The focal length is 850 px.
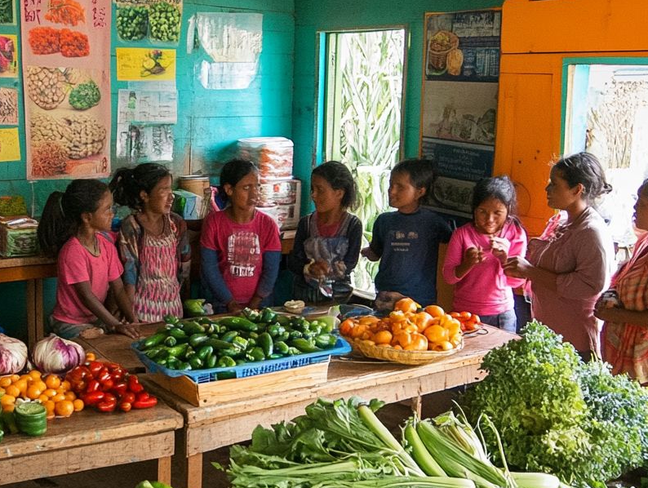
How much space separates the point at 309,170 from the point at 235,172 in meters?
2.19

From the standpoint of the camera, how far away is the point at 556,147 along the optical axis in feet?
18.5

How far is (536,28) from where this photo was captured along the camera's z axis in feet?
18.7

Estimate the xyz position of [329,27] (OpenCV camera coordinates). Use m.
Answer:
(0.04, -1.90, 7.54)

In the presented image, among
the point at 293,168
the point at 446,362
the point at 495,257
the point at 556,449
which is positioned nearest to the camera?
the point at 556,449

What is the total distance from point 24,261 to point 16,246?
126mm

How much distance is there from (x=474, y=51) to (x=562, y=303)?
6.85 ft

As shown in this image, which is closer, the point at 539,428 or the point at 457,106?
the point at 539,428

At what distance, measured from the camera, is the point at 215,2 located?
24.0 ft

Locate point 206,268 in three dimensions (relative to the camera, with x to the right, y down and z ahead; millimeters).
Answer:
(-817, 167, 5826)

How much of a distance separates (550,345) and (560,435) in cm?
41

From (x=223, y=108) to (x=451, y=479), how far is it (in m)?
5.32

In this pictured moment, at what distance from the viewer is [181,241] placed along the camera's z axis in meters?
5.85

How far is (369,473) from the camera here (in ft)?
9.16

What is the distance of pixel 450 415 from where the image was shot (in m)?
3.24

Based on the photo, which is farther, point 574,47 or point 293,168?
point 293,168

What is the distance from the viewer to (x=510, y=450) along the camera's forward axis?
10.7 feet

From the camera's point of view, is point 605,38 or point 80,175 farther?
point 80,175

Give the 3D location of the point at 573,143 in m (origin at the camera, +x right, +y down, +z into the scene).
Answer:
(1.60, -0.65, 5.64)

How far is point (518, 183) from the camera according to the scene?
587 cm

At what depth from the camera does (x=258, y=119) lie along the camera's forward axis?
7.84 meters

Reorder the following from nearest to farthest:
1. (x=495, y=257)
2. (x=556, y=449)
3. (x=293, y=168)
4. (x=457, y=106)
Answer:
1. (x=556, y=449)
2. (x=495, y=257)
3. (x=457, y=106)
4. (x=293, y=168)

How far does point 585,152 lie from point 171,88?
3510 mm
